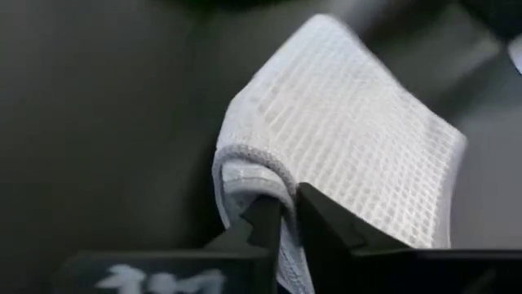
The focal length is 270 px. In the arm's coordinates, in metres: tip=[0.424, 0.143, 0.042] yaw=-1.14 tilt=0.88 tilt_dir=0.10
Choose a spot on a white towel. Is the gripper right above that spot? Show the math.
White towel: at (327, 126)
Going straight down, the gripper lands at: (250, 216)
Error right in the image ~ 0.052 m
Error up in the image ~ 0.065 m
Image right, in the arm's axes = (cos(yaw), sin(yaw)) = (cos(-1.14), sin(-1.14)) = (0.418, -0.909)
Image up, in the arm's axes = (-sin(yaw), cos(yaw)) = (0.909, 0.418)
Move = error right * image right + error up * image up = 0.052 * (0.418, -0.909) + 0.065 * (0.909, 0.418) = (0.081, -0.020) m
Goal = tip + move = (0.424, 0.143) + (0.081, -0.020) = (0.505, 0.123) m
Length of the move = sqrt(0.081**2 + (-0.020)**2) = 0.083 m
Lined up (within 0.02 m)? 0.083 >= 0.02, so no
